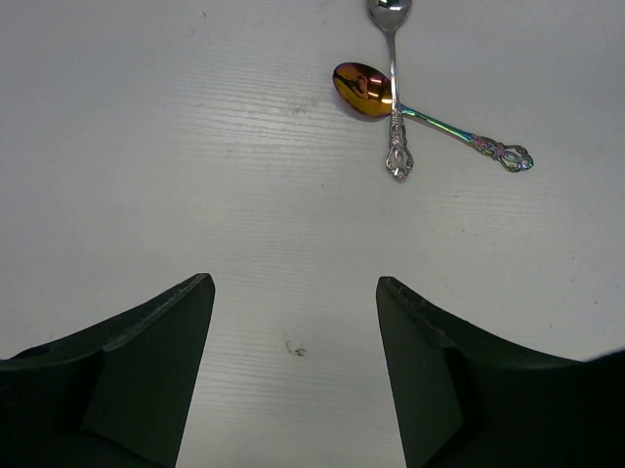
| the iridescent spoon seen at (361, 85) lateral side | right |
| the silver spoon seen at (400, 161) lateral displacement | 7.4 centimetres to the right |
